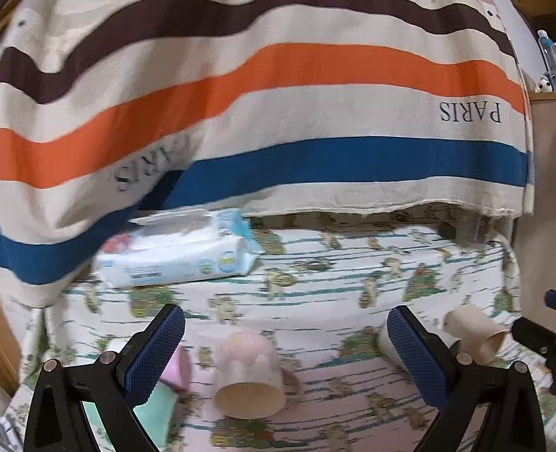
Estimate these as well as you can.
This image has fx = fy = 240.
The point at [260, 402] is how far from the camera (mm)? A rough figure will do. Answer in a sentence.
The point at [260, 402] sits 223 mm from the camera.
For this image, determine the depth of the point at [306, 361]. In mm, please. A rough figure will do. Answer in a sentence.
The camera sees the point at [306, 361] at a depth of 318 mm.
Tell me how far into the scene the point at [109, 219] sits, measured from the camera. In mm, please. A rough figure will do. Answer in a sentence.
The range from the camera to the point at [109, 219] is 261 mm.
